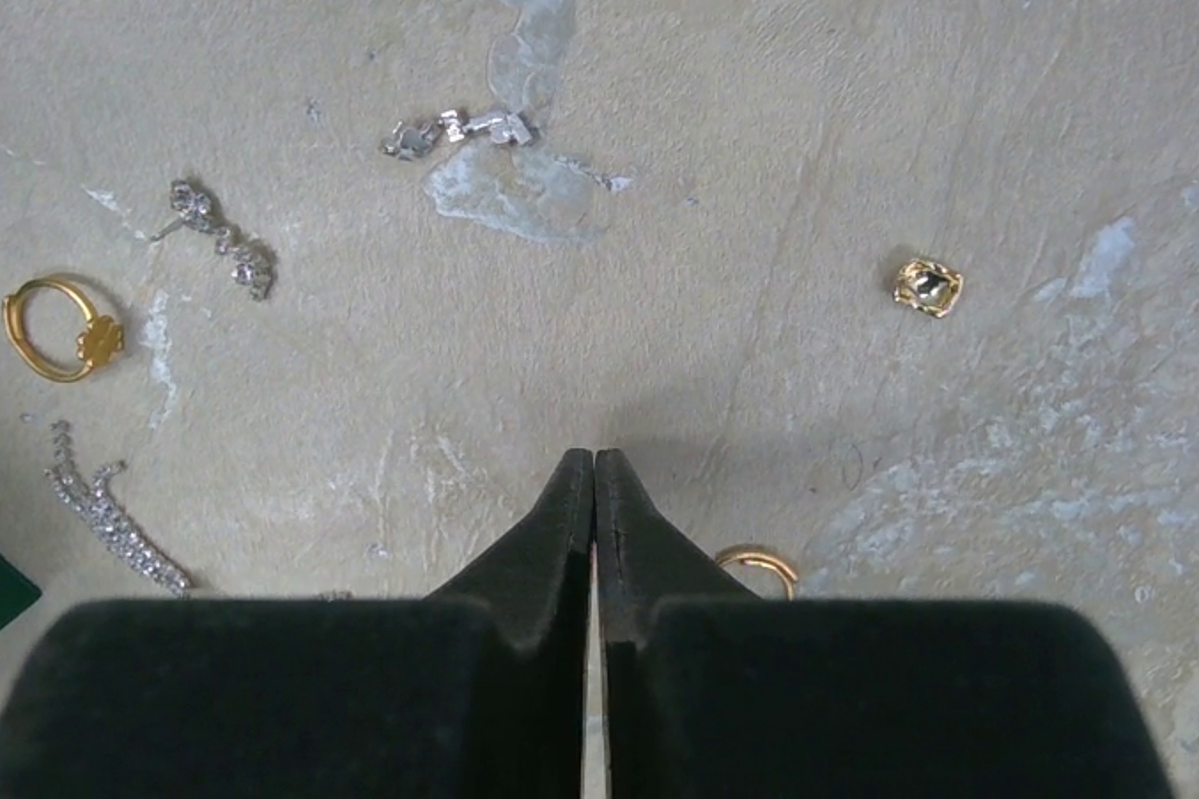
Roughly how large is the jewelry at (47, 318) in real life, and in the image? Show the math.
Actual span ≈ 2.3 cm
Edge pixels: (18, 289), (97, 368)
Apparent span = √((97 - 18)² + (368 - 289)²) = 112 px
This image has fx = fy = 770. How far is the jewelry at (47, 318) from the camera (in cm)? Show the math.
Distance from the camera = focal length · actual span / apparent span = 770 · 2.3 / 112 = 15.8 cm
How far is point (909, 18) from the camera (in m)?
0.134
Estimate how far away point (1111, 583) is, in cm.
16.7
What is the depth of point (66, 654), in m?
0.032
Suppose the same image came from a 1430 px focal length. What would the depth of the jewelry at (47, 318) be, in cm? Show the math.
Distance from the camera = focal length · actual span / apparent span = 1430 · 2.3 / 112 = 29.4 cm
